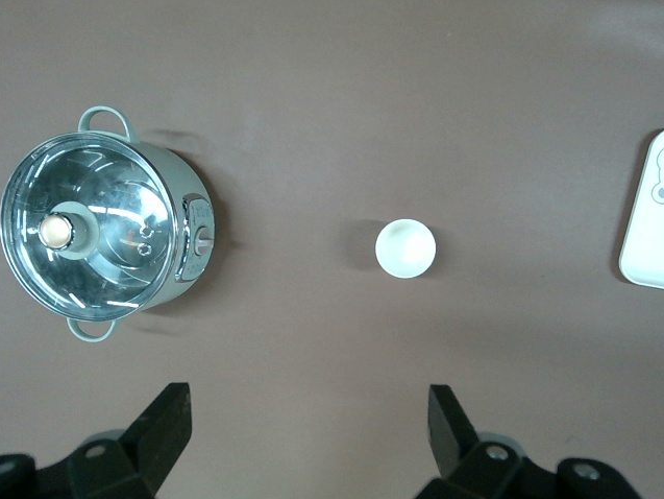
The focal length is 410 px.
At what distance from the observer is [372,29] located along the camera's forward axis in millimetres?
581

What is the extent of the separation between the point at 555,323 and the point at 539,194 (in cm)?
19.2

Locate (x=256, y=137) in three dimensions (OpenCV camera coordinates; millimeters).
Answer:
(-114, -170, 614)

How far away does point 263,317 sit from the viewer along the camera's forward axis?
0.642 meters

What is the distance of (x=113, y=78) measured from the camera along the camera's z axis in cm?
62.9

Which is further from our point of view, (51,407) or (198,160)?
(51,407)

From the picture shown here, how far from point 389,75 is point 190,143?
1.041ft

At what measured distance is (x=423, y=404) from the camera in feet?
2.059

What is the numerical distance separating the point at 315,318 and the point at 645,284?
48.1 cm

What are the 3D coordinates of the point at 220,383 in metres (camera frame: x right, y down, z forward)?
(-0.183, 0.220, 0.661)

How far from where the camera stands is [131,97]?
62.9 cm

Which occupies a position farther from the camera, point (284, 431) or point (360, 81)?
point (284, 431)

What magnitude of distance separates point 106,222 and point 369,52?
44.1cm

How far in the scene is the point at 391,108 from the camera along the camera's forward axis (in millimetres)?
589

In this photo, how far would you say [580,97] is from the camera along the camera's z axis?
0.560m

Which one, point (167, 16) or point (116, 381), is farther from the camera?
point (116, 381)

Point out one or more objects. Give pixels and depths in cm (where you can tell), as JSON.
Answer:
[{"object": "pot", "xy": [103, 239]}, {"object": "cup", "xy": [404, 248], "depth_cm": 53.7}]

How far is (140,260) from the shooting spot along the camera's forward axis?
21.57 inches
